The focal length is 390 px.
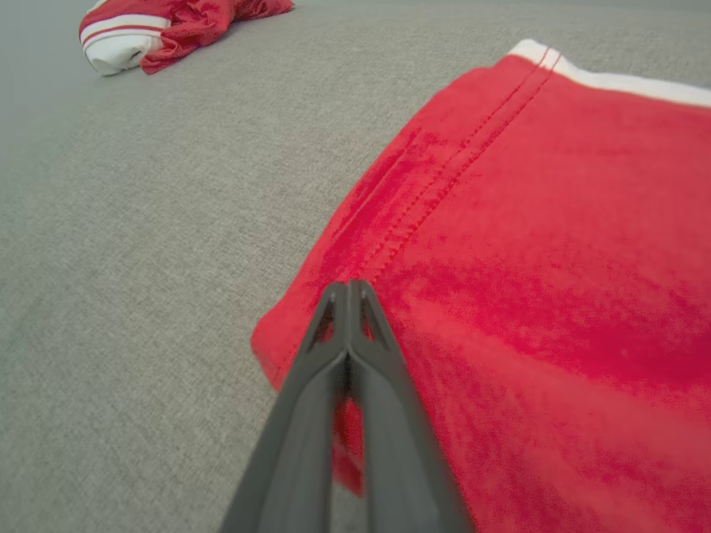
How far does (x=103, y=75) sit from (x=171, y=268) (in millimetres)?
355

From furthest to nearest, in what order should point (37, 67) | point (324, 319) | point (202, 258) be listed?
point (37, 67)
point (202, 258)
point (324, 319)

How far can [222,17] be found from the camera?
14.28 inches

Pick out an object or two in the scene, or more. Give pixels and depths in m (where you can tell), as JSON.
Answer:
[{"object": "folded red garment", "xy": [580, 256]}, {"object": "crumpled red jersey", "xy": [175, 17], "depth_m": 0.369}]

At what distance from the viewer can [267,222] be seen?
17.9cm

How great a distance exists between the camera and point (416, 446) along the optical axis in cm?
6.1

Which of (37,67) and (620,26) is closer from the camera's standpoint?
(620,26)

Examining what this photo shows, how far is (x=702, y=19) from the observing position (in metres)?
0.227

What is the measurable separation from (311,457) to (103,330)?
14.9 centimetres

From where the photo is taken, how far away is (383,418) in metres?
0.067

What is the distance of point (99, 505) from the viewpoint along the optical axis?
0.126m

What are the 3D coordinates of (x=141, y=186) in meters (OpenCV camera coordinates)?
(-0.128, -0.048, 0.225)

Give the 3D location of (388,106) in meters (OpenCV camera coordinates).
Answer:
(0.018, -0.088, 0.215)

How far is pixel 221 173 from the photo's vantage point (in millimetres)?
212

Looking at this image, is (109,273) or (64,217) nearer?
(109,273)

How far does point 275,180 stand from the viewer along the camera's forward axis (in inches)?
7.74

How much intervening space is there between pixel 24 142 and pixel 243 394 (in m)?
0.359

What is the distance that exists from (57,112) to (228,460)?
399 millimetres
